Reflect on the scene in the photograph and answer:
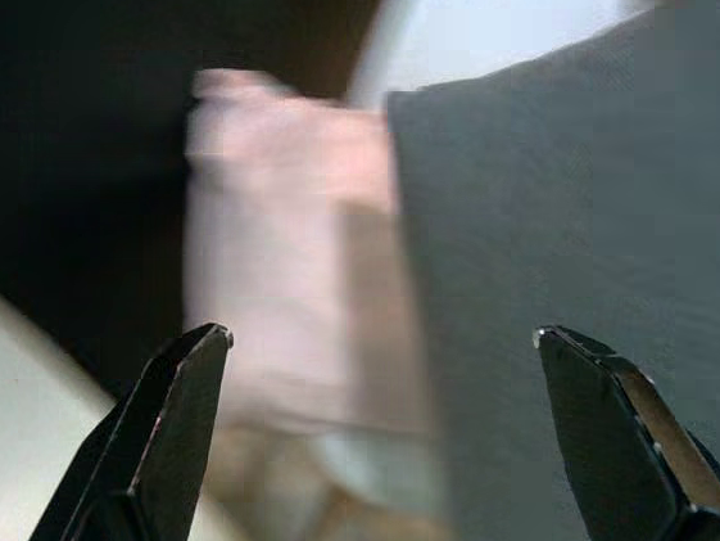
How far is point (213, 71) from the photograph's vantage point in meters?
0.471

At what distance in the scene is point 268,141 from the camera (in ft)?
1.442

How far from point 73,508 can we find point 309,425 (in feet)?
1.255

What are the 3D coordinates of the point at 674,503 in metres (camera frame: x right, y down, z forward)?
(0.040, 0.030, 0.067)

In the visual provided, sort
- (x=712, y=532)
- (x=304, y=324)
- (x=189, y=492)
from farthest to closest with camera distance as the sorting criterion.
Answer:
1. (x=304, y=324)
2. (x=189, y=492)
3. (x=712, y=532)

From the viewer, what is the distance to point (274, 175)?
426mm

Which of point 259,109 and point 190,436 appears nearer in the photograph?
point 190,436

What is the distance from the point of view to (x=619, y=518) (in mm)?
79

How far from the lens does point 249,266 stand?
0.402 metres

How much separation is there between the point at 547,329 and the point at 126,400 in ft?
0.251

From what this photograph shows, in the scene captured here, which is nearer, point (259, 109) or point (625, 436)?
point (625, 436)

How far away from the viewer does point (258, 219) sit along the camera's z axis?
16.29 inches

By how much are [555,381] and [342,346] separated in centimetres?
29.6

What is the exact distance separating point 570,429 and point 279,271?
0.319 metres

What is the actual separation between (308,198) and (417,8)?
0.285 metres

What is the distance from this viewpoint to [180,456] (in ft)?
0.264

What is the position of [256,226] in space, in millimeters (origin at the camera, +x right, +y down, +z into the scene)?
(-82, -34, 412)

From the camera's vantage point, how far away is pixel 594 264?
0.143m

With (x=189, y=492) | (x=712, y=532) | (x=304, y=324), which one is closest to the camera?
(x=712, y=532)

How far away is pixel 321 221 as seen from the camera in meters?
0.405

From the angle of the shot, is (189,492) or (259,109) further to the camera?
(259,109)

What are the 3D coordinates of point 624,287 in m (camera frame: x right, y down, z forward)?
(0.069, 0.004, 0.137)
